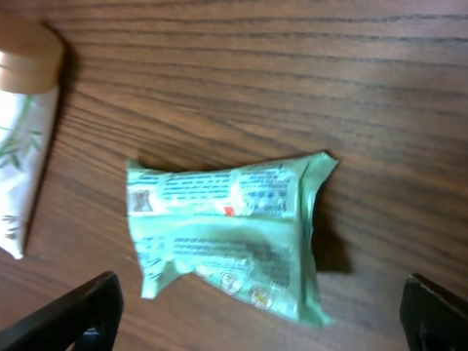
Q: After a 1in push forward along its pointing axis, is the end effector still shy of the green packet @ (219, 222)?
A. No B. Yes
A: B. Yes
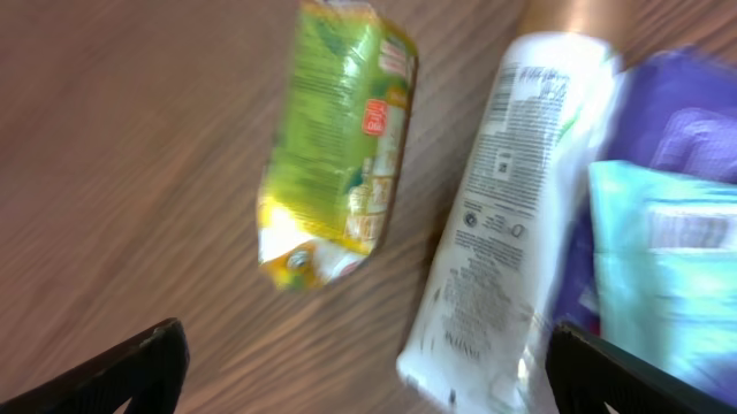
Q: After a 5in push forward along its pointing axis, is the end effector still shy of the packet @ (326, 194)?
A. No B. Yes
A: A. No
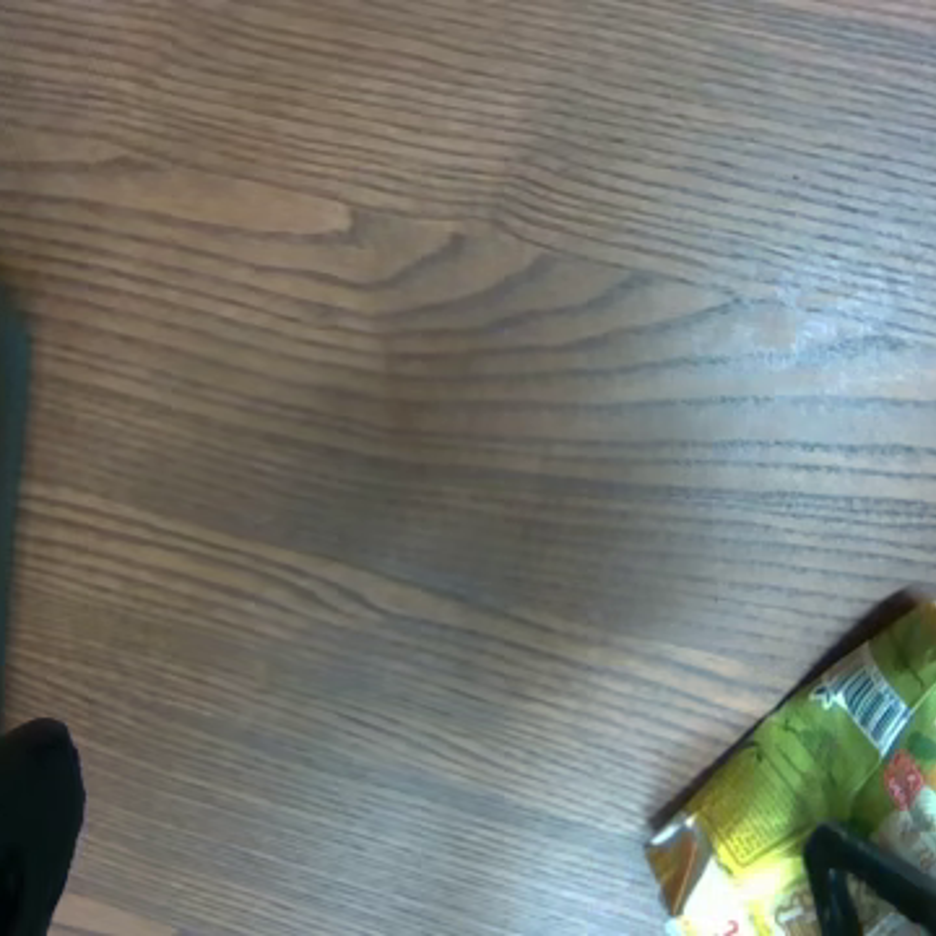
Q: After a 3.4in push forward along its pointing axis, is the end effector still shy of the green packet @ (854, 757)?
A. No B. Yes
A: B. Yes
